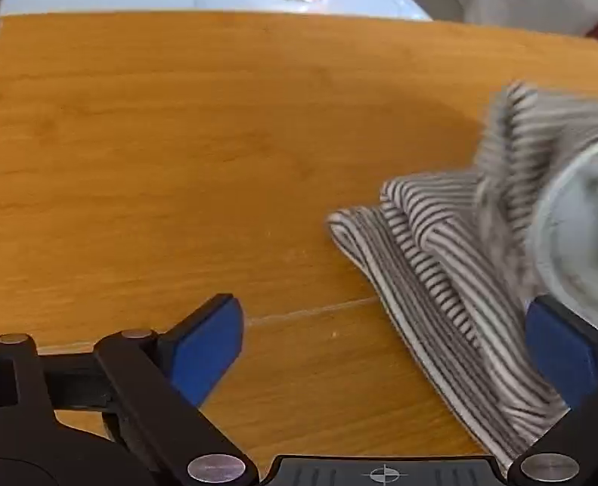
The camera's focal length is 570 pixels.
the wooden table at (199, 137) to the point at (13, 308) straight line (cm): 14
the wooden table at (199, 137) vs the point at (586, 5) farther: point at (586, 5)
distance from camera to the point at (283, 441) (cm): 19
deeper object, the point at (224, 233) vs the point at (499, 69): point at (499, 69)
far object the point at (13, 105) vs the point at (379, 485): point at (13, 105)
